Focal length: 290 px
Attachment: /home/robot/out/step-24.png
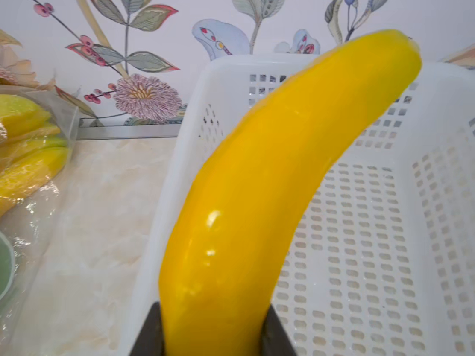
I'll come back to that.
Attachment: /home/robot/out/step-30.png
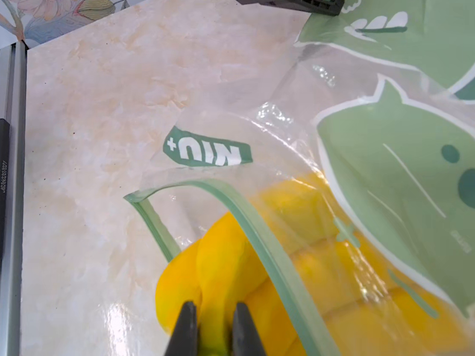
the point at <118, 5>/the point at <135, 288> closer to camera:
The point at <135, 288>.
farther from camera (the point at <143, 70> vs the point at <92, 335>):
The point at <143, 70>.
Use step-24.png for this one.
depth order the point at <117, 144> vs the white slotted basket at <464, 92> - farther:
The point at <117, 144>.
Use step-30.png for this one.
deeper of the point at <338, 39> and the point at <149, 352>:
The point at <338, 39>.
